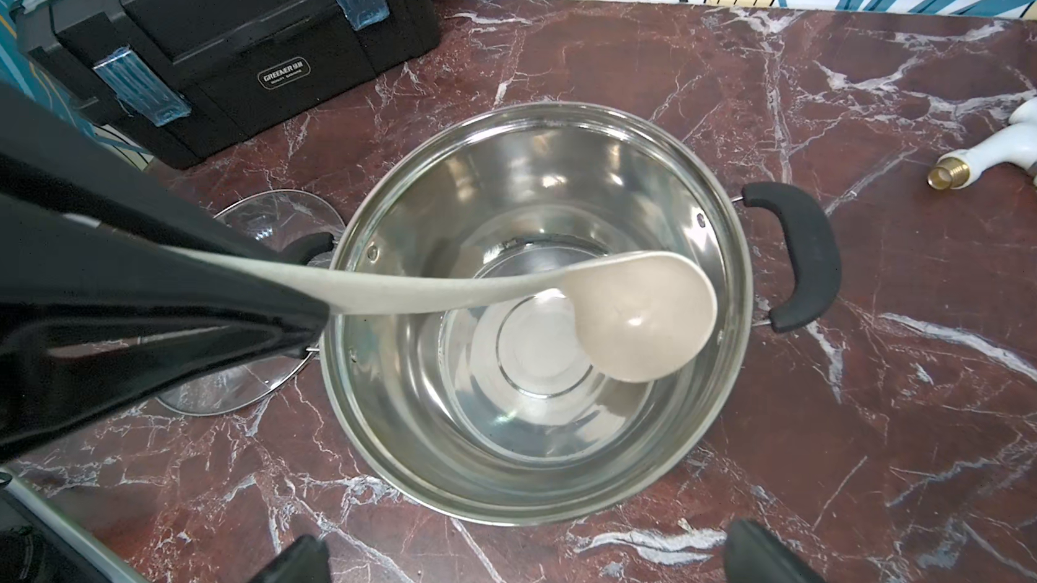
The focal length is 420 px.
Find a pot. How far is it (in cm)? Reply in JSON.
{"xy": [474, 405], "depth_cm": 34.6}
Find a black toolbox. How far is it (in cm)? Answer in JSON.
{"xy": [214, 36], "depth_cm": 44.7}
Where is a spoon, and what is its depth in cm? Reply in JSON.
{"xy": [643, 296], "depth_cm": 25.1}
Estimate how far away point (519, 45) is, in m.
0.52
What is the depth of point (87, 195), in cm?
9.1
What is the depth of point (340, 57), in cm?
50.9
